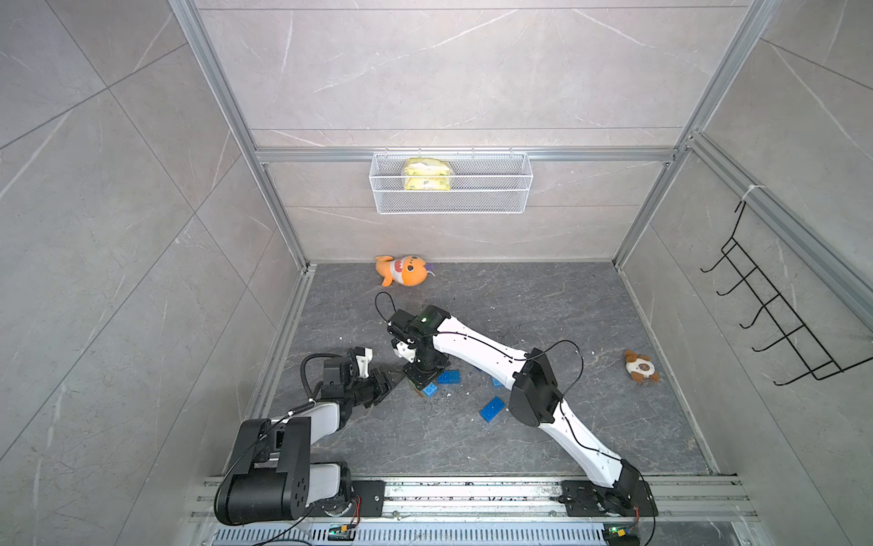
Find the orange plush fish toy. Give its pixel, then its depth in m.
(410, 271), 1.084 m
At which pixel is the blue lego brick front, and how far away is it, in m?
(493, 408), 0.868 m
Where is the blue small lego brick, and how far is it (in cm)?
(449, 376), 92.8 cm
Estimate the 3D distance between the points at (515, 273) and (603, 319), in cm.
32.8
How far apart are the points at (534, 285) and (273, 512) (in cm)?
96.5
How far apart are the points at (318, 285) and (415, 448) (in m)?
0.651
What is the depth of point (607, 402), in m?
0.900
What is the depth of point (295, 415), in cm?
53.6
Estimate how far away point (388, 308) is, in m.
1.097
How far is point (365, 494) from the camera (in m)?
0.755
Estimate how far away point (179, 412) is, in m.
0.713
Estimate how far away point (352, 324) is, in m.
1.066
